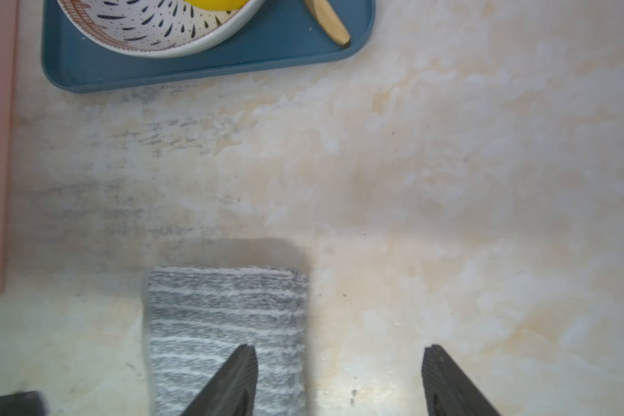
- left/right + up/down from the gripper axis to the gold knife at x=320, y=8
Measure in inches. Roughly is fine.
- Move the gripper 1 in left and 5 in up.
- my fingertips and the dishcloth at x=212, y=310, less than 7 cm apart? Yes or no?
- no
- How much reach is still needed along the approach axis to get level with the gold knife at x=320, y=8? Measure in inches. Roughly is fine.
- About 8 in along the axis.
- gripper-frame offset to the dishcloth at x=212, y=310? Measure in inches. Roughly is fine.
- In the end effector's frame, the offset from the fingertips to the dishcloth at x=212, y=310 is 4 in left, 3 in down and 3 in forward.
